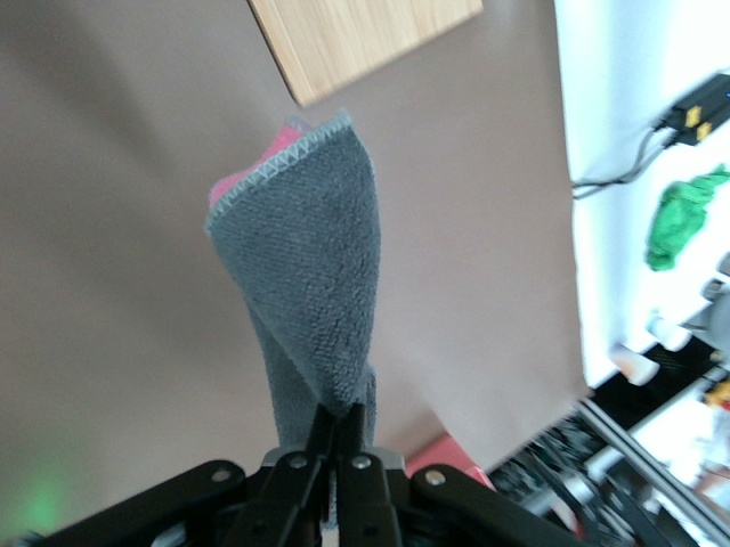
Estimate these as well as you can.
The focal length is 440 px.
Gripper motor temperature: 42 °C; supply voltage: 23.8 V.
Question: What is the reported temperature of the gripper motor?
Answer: 42 °C.

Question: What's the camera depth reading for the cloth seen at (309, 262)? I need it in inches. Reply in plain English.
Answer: About 5.2 in from the camera.

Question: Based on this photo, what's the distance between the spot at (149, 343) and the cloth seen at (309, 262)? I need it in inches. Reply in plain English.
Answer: 19.4 in

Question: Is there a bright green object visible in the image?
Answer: Yes, there is.

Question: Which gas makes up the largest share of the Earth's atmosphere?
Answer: Nitrogen makes up the largest share of the Earth's atmosphere.

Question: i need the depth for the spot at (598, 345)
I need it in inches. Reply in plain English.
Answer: It's 41.9 in away.

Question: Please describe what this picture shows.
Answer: A black robotic gripper holds a grey-blue cloth above a plain brownish surface, with a piece of light wood at the top and assorted items in the background on the right.

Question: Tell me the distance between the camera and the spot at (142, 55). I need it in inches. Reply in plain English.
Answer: Roughly 15.5 in.

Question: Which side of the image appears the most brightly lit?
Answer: The right side.

